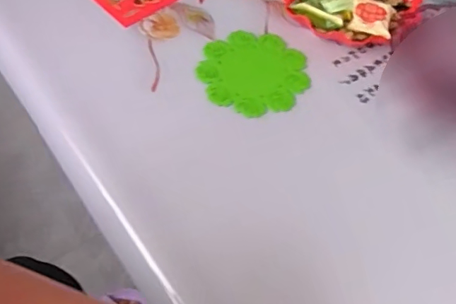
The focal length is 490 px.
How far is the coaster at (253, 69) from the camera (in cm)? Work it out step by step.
Opposite edges: (195, 74), (309, 75)
Real span ≈ 17.8 cm
Span in the image = sqrt((309 - 195)^2 + (75 - 74)^2) = 114 px
Distance from the camera = focal length * real span / span in the image = 490 * 17.8 / 114 = 76.5 cm
